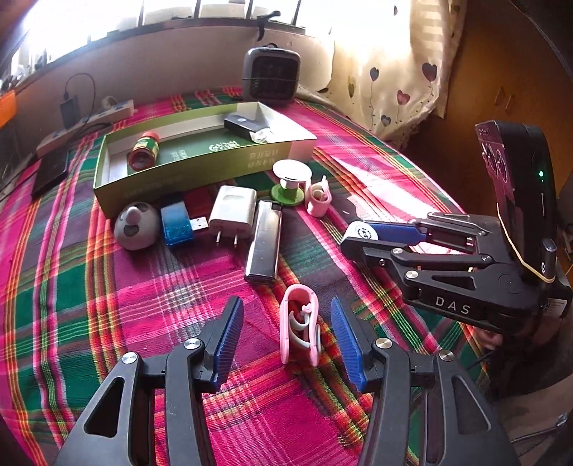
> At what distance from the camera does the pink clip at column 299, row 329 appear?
~12.2 centimetres
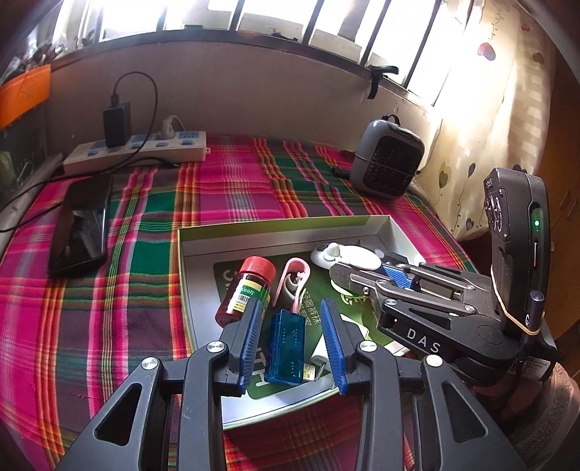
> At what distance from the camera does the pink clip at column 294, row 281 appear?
~18.5 centimetres
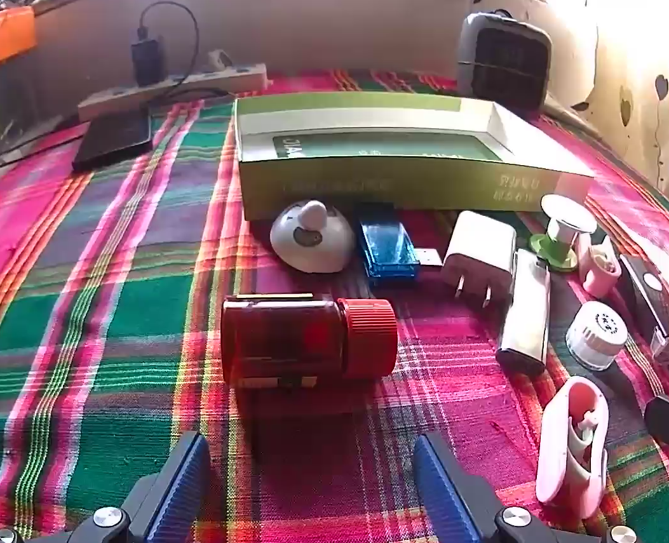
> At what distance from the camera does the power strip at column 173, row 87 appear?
~42.3 centimetres
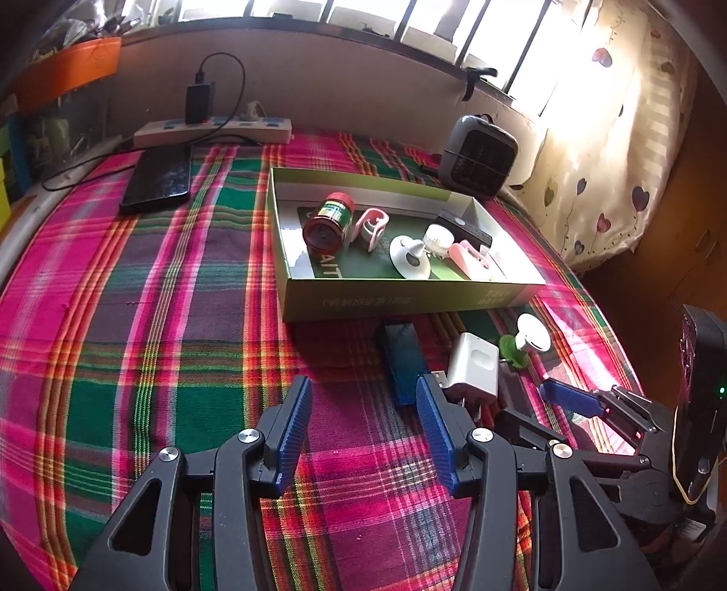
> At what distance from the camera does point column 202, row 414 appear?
~11.4 centimetres
